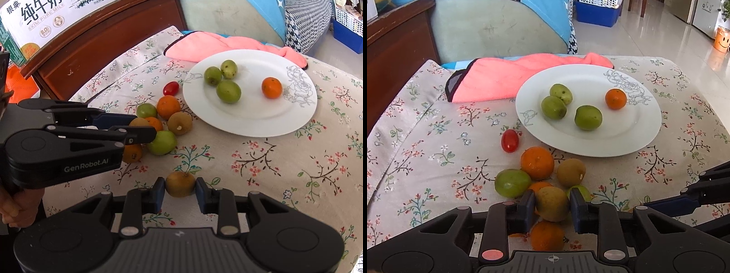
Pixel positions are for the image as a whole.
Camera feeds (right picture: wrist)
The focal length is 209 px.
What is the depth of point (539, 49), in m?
0.43
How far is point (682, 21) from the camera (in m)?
2.20
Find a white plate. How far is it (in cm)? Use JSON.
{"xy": [638, 143], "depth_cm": 22.7}
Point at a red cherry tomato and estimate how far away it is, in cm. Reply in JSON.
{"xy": [510, 141], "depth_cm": 22.9}
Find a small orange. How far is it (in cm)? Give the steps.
Position in the image: (615, 98)
Edge pixels: (616, 88), (616, 110)
Apparent span = 110 - 88 = 22 px
Physical span ≈ 3.0 cm
Depth = focal length * physical span / apparent span = 209 * 3.0 / 22 = 28.5 cm
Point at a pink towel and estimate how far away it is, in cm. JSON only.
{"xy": [512, 79], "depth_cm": 31.0}
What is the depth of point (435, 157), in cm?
23.0
